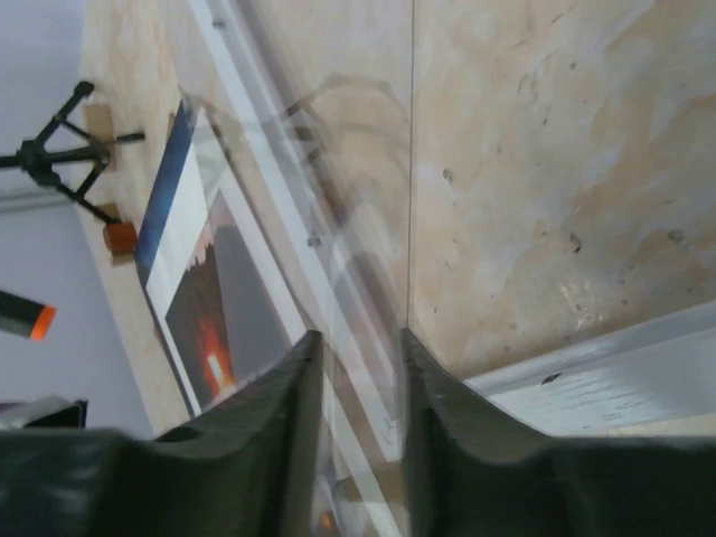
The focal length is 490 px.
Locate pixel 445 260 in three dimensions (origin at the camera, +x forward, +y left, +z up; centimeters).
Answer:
(19.9, -3.6, 0.3)

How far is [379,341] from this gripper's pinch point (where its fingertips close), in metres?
0.07

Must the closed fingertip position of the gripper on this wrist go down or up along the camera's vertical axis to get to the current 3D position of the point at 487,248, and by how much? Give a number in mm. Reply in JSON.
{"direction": "up", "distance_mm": 29}

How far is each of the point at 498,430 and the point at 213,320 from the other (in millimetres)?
378

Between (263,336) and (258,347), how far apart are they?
1.6 cm

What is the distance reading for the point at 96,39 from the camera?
0.52 m

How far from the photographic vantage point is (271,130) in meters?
0.24

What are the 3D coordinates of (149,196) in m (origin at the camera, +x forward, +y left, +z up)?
(0.495, 0.211, 0.073)

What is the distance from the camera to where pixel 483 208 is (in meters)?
0.18

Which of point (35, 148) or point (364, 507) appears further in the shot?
point (35, 148)

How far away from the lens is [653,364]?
0.385 ft

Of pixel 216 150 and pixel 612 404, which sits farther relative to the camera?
pixel 216 150

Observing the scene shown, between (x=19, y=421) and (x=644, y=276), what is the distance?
343 millimetres

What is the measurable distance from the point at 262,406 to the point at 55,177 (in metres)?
0.51

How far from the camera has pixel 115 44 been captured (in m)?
0.47

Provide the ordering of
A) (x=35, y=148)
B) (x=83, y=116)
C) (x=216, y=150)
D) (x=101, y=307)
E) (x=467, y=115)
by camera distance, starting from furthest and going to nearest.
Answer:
1. (x=101, y=307)
2. (x=83, y=116)
3. (x=35, y=148)
4. (x=216, y=150)
5. (x=467, y=115)

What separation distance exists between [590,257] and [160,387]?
61.4 centimetres

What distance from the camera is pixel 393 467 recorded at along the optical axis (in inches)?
10.17

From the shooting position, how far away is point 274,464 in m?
0.07

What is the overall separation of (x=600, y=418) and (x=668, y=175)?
7.0 centimetres

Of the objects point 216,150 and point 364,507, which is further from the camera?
point 216,150

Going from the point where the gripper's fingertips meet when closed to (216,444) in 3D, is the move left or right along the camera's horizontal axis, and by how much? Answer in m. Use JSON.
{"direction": "left", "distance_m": 0.019}

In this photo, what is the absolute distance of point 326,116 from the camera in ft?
0.79

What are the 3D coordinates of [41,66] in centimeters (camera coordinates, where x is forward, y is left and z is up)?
(60.3, 38.9, 24.9)

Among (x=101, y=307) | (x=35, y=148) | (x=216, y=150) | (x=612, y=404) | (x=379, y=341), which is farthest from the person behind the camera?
(x=101, y=307)

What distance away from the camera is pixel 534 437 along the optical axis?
0.07 metres

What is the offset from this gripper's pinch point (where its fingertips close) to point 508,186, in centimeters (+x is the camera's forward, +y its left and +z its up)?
(1.9, -5.2, 5.0)
